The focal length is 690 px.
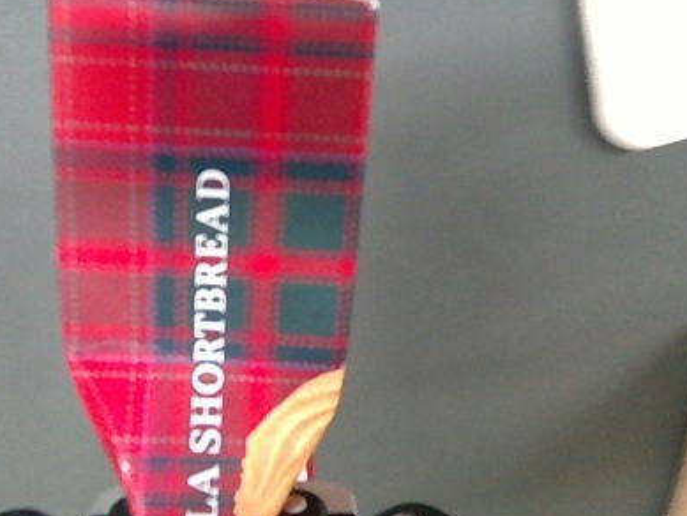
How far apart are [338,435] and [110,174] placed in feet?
1.490

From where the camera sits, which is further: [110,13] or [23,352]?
[23,352]

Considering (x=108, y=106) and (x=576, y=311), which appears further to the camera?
(x=576, y=311)

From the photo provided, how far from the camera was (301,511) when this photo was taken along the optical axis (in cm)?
11.5

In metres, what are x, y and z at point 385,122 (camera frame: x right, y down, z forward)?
(0.027, -0.088, 0.448)

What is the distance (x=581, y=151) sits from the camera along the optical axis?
0.473m

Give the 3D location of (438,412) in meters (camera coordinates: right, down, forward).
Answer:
(0.069, 0.113, 0.518)

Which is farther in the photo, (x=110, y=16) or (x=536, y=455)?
(x=536, y=455)

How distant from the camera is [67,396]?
0.473 meters

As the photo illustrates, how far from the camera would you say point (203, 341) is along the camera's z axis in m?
0.089

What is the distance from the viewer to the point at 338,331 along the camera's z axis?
0.091 metres

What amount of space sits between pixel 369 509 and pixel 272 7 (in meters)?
0.509

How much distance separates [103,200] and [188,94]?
1.7cm

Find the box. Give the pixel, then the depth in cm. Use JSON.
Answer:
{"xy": [212, 251], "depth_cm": 8.6}

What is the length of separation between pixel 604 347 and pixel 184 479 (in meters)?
0.479

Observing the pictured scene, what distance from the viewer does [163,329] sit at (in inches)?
3.44

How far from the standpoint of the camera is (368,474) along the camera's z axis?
20.72 inches

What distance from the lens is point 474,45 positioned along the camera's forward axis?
441 millimetres
